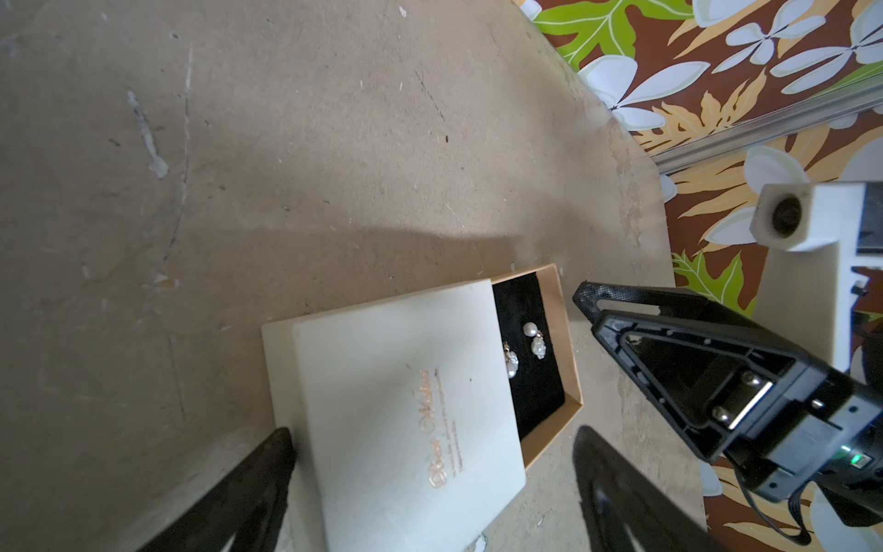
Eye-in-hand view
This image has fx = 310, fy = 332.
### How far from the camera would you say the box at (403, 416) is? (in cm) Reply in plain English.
It's 10.6 centimeters away.

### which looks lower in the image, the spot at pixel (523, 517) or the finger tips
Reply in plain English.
In the image, the spot at pixel (523, 517) appears lower than the finger tips.

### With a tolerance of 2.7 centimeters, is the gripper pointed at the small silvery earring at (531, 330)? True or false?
false

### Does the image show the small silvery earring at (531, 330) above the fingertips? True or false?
True.

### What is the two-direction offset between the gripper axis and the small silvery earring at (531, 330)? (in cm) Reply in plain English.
It's 5.6 centimeters right and 2.5 centimeters down in the gripper's frame.

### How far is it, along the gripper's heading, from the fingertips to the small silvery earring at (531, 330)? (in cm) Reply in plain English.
About 8.7 centimeters, forward only.

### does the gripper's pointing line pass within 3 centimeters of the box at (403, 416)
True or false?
true

